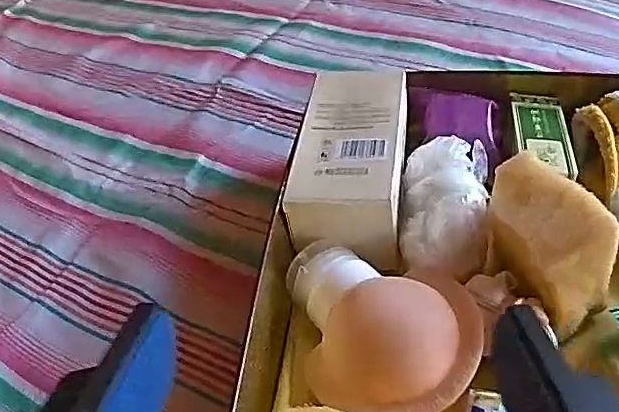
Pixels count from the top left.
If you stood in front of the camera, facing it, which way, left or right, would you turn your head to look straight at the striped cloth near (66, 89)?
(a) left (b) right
b
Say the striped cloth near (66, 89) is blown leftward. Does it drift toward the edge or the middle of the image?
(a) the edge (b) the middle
a
